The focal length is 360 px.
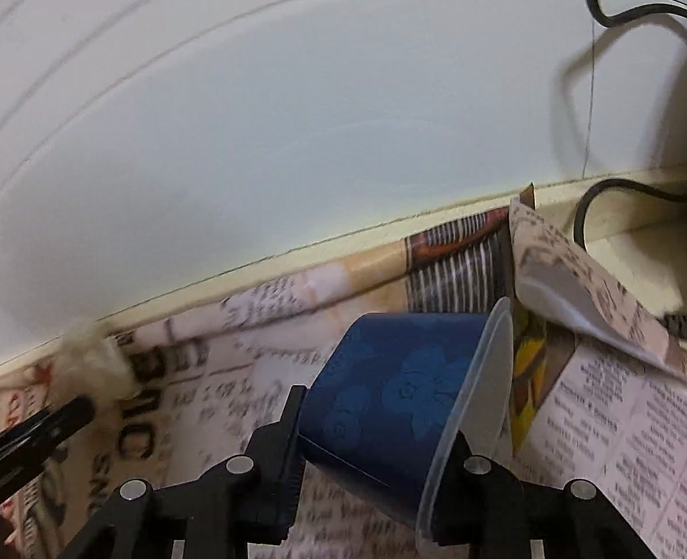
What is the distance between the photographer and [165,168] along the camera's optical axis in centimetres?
23.1

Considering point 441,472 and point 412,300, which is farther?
point 412,300

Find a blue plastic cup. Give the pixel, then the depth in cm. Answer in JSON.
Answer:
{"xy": [397, 391], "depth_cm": 8.4}

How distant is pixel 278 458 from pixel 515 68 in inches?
10.69

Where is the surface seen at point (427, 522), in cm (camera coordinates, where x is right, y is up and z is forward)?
(1.7, -5.0, 5.9)

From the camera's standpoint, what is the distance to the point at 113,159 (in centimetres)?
21.5

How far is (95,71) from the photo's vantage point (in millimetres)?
163

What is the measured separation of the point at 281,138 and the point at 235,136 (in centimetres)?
3.2

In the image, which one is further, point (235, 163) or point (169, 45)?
point (235, 163)

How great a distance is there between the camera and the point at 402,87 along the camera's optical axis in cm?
21.3

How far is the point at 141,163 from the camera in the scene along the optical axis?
0.223 m

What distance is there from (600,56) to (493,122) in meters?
0.119

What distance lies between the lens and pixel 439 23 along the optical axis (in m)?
0.179

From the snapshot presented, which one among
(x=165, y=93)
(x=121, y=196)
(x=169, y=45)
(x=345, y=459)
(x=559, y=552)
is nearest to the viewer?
(x=559, y=552)

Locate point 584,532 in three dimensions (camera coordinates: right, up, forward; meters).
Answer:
(0.046, -0.047, 0.043)

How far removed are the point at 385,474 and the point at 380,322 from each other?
4.7 cm

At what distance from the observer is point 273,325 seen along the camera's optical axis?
0.827 ft

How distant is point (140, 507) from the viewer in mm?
54
